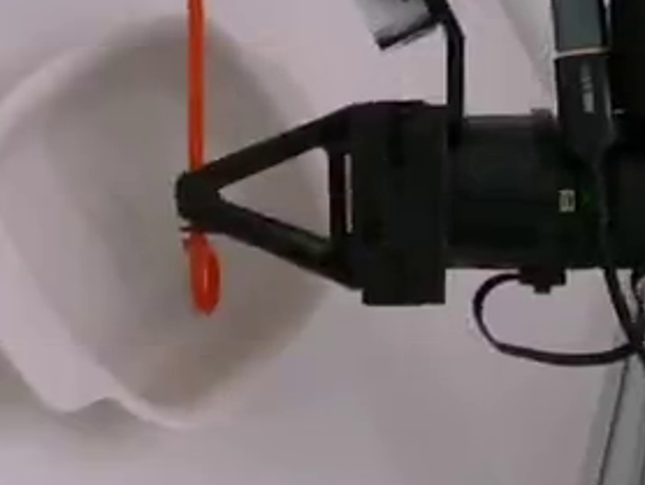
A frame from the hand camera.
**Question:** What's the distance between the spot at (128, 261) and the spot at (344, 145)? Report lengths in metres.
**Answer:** The distance from the spot at (128, 261) to the spot at (344, 145) is 0.121 m.

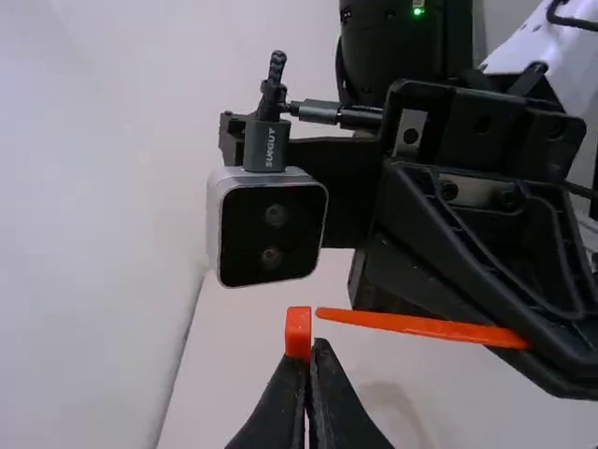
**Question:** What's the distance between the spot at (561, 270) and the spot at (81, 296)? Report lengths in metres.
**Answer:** The distance from the spot at (561, 270) to the spot at (81, 296) is 0.616 m.

